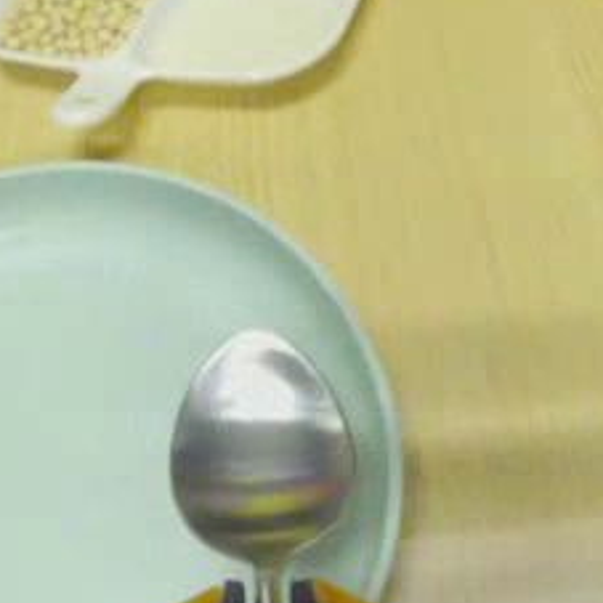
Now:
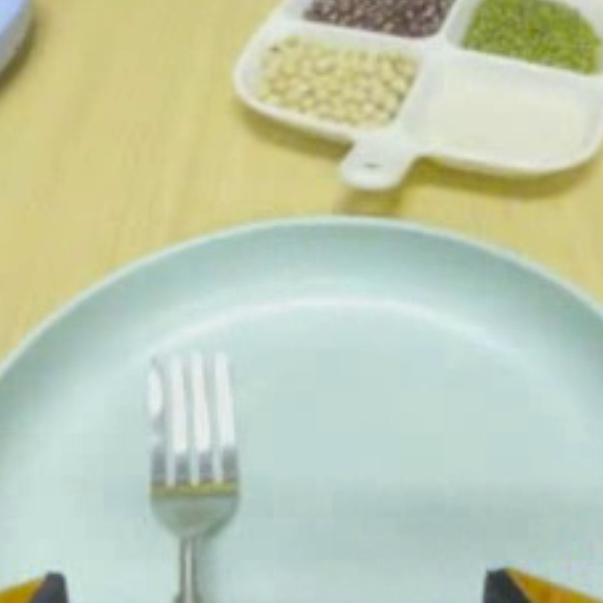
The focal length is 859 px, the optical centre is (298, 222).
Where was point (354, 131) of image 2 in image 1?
[82, 63]
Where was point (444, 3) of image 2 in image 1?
out of view
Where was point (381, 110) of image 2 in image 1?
[115, 35]
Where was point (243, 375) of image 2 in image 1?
out of view
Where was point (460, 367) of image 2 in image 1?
[162, 307]
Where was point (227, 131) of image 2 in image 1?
out of view
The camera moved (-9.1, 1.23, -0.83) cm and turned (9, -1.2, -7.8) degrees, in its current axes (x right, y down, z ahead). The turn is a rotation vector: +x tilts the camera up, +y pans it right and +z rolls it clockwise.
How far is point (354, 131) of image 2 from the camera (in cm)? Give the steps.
In image 1: (82, 63)
Lens distortion: too large to triangulate
Depth by eye ≈ 33.8 cm
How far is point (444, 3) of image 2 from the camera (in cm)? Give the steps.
In image 1: out of view, so can't triangulate
Depth by eye ≈ 41.9 cm
